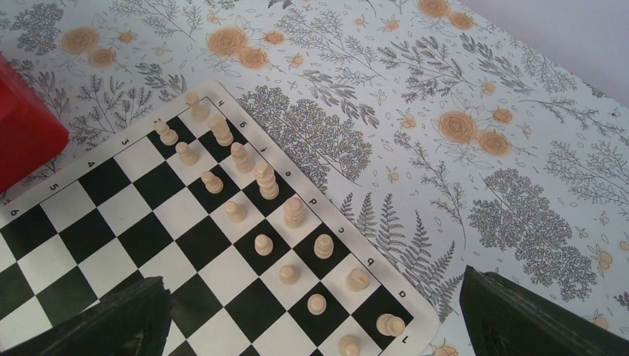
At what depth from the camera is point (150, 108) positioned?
0.337 m

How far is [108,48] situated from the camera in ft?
1.204

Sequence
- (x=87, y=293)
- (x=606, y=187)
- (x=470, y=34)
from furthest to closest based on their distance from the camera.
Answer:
(x=470, y=34) > (x=606, y=187) > (x=87, y=293)

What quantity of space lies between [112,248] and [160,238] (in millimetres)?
42

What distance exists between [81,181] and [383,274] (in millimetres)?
296

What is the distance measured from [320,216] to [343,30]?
0.777ft

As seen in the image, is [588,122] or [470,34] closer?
[588,122]

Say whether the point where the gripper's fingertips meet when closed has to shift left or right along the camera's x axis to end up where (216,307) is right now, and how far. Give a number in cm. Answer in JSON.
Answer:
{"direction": "left", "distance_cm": 8.4}

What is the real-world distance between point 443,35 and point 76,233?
17.64 inches

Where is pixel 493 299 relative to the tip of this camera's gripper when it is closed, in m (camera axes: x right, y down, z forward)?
(0.045, -0.002, -0.011)

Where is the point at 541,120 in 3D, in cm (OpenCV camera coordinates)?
(24.6, -6.6, 34.5)

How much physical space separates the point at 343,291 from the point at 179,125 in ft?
0.758

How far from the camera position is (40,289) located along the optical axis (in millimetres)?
265

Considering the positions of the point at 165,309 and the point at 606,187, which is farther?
the point at 606,187

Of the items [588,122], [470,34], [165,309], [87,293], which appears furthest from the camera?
[470,34]

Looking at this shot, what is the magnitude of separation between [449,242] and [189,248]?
9.21 inches

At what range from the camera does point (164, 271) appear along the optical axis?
273 mm

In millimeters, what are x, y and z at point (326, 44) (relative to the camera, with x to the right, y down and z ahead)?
(13, -163, 378)

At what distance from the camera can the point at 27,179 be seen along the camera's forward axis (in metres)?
0.304

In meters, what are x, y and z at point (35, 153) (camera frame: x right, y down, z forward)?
(-0.266, -0.025, 0.299)

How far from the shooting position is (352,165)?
31.8 centimetres

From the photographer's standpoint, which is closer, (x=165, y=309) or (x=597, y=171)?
(x=165, y=309)

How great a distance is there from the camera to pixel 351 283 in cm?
25.7

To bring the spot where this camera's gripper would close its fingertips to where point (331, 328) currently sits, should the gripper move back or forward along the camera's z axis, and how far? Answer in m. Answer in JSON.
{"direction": "forward", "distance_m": 0.164}

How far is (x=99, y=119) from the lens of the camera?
1.084ft

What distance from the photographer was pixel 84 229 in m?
0.285

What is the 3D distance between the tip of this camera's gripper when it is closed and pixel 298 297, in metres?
0.185
